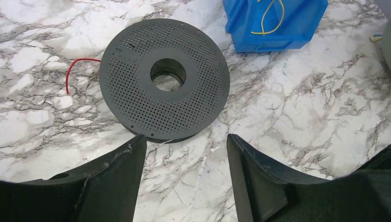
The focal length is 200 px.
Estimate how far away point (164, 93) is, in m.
0.298
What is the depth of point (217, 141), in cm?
36.6
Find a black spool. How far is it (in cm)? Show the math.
Position in the image: (196, 95)
Endpoints: (123, 29), (205, 127)
Span in pixels = √((205 - 123)² + (127 - 29)²) = 128 px
True span ≈ 19.7 cm
Depth = focal length × true span / span in pixels = 200 × 19.7 / 128 = 30.8 cm
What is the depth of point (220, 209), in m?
0.338
